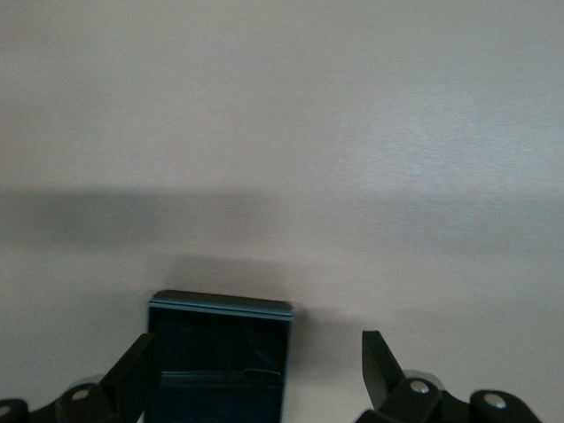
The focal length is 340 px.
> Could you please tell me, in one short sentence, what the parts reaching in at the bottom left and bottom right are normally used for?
They are normally used for gripping and holding objects.
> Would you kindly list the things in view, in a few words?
Dark glossy rectangular object, two black gripper fingers, pale surface
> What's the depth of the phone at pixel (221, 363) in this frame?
6.6 inches
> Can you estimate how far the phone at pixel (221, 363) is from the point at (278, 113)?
5.0 inches
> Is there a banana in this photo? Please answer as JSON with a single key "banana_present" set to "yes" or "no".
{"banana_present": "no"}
